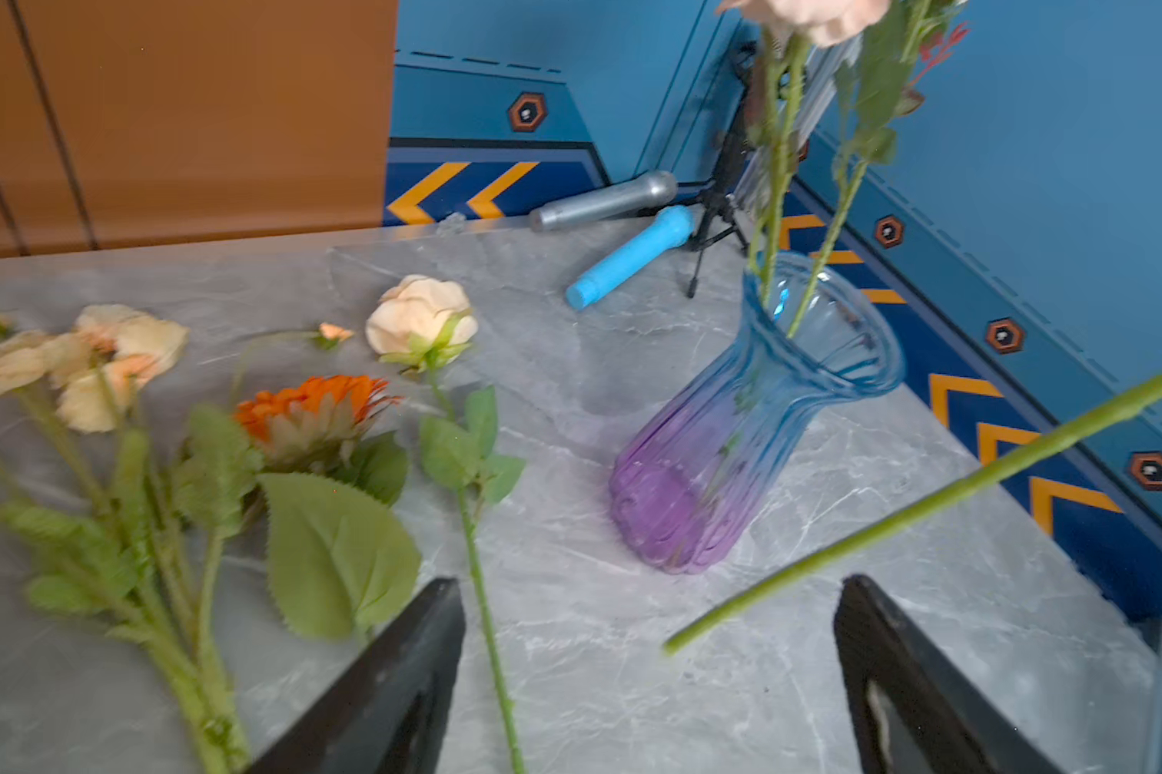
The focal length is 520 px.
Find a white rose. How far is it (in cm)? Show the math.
Pixel: (416, 308)
Endpoints: (414, 275), (423, 338)
Span in the image = sqrt((423 - 414)^2 + (338 - 275)^2) = 64 px
Physical span ≈ 4.9 cm
Depth = focal length * physical span / span in the image = 520 * 4.9 / 64 = 39.8 cm
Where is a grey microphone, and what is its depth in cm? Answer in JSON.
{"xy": [652, 190], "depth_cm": 69.2}
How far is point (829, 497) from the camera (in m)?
0.503
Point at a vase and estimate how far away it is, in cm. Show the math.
Pixel: (698, 468)
Endpoints: (619, 529), (860, 292)
Span in the image = sqrt((860 - 619)^2 + (529 - 292)^2) = 338 px
Physical span ≈ 22.6 cm
Depth = focal length * physical span / span in the image = 520 * 22.6 / 338 = 34.8 cm
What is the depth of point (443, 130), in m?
0.496
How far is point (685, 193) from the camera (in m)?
0.799
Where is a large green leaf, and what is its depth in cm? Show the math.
Pixel: (344, 560)
Endpoints: (336, 481), (351, 633)
Span in the image = sqrt((351 - 336)^2 + (633 - 481)^2) = 153 px
Physical span ≈ 7.6 cm
Depth = focal length * physical span / span in the image = 520 * 7.6 / 153 = 25.8 cm
